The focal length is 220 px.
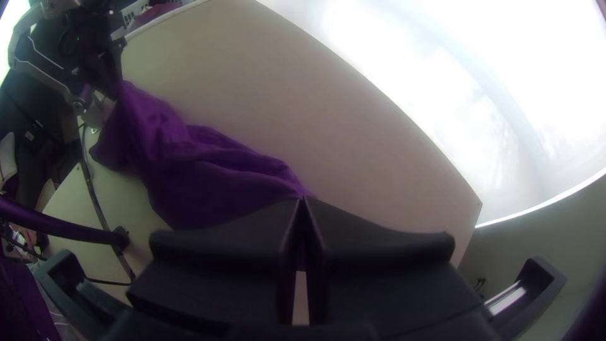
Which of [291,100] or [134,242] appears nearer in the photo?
[134,242]

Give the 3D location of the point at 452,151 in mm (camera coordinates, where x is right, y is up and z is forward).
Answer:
(582, -28, 701)

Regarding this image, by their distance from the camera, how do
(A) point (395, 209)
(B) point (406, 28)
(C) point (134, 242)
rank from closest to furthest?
(C) point (134, 242), (A) point (395, 209), (B) point (406, 28)

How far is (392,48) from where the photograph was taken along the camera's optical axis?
67.5 cm

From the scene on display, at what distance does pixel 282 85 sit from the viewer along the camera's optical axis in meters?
0.521

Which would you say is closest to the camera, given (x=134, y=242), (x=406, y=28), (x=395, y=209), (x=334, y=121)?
(x=134, y=242)

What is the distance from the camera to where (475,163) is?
0.638m

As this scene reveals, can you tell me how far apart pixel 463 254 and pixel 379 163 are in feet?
1.182

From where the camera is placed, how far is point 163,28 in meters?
0.562

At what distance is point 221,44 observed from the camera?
0.555m

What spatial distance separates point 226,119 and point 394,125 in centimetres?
41.2

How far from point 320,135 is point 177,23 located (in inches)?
25.19

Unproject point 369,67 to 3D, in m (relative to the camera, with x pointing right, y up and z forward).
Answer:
(0.263, 0.307, 0.800)

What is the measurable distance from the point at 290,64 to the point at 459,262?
0.704m

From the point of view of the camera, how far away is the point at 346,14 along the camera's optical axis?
71.9 cm

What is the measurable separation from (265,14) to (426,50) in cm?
56.1

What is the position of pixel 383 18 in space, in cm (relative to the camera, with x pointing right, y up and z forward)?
(27.7, 43.7, 62.3)

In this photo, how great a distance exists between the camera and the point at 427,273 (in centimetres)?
3.6

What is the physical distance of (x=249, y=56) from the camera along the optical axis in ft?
1.796

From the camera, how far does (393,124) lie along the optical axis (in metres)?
0.532

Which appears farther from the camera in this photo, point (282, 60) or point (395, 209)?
point (282, 60)

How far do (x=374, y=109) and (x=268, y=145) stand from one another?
288 millimetres
